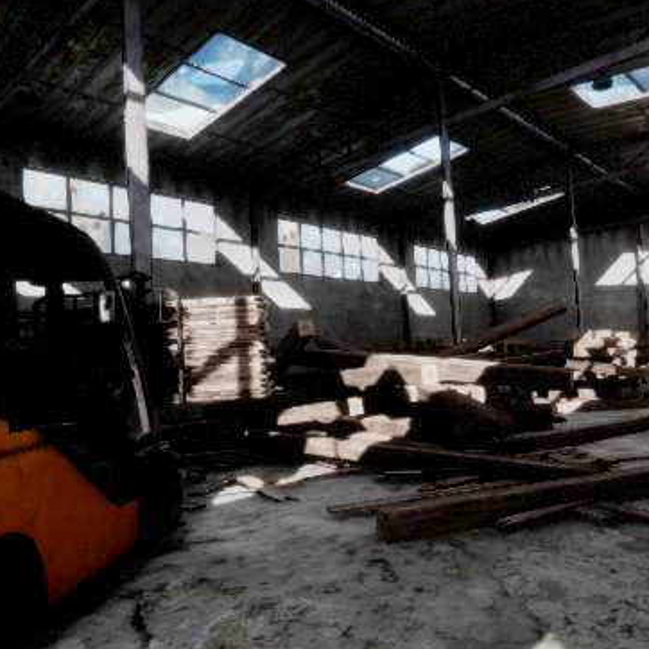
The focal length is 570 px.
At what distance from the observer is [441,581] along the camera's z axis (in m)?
3.37

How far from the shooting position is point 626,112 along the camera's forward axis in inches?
644

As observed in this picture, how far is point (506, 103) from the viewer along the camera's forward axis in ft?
42.7

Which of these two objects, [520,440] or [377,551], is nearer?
[377,551]

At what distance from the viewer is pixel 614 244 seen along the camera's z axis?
85.3 feet

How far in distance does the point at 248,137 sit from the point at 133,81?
8.67m

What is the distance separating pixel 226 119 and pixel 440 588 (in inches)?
589

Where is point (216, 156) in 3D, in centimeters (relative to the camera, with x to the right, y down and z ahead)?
(-318, -509, 1820)

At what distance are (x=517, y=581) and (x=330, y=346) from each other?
7310 mm

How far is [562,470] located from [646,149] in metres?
16.8

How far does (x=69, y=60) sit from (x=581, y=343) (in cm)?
1320

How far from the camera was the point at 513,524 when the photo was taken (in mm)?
4181

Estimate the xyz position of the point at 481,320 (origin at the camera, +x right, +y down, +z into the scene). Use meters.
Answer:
(8.50, -0.21, 29.88)

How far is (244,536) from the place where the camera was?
187 inches

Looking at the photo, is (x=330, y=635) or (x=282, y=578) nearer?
(x=330, y=635)

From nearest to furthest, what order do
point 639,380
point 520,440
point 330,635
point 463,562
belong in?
point 330,635, point 463,562, point 520,440, point 639,380

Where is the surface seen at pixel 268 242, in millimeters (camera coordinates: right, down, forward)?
(-1838, -2814, 20496)

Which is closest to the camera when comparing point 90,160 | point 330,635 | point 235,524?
point 330,635

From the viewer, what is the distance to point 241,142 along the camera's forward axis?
17.4 metres

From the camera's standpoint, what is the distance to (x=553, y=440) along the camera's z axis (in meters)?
7.64

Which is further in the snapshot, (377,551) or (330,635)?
(377,551)

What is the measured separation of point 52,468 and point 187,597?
1.12 meters

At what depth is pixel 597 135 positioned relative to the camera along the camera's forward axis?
18.5m
